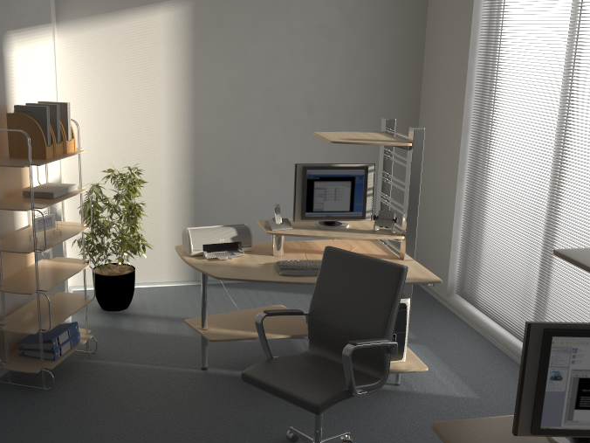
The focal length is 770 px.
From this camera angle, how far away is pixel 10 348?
474 centimetres

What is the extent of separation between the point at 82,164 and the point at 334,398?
346 cm

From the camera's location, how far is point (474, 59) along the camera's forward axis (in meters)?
5.89

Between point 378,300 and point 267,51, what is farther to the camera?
point 267,51

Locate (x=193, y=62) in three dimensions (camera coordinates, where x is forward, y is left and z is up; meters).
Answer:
(6.16, 0.81, 1.26)

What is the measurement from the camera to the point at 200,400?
454 centimetres

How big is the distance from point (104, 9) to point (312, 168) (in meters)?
2.25

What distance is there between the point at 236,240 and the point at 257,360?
0.83 m

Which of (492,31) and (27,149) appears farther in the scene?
(492,31)

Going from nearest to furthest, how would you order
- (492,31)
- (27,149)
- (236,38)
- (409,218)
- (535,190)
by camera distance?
(27,149) < (409,218) < (535,190) < (492,31) < (236,38)

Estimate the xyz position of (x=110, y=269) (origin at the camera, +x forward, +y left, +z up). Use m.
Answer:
(5.73, 1.39, -0.36)

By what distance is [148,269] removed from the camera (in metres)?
6.47

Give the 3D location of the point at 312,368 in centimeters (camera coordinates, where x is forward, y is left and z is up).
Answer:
(381, -9, -72)

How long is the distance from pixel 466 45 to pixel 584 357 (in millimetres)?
3953

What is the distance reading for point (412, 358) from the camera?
4929 mm

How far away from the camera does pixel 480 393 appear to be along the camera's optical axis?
4.80 m

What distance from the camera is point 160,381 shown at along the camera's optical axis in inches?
187

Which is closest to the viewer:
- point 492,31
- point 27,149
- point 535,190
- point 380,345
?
point 380,345

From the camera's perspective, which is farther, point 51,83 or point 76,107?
point 76,107

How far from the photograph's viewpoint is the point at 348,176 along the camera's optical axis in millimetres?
4980

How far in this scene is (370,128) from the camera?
21.9 ft

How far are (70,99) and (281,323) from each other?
251 cm

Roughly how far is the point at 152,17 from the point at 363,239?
94.4 inches
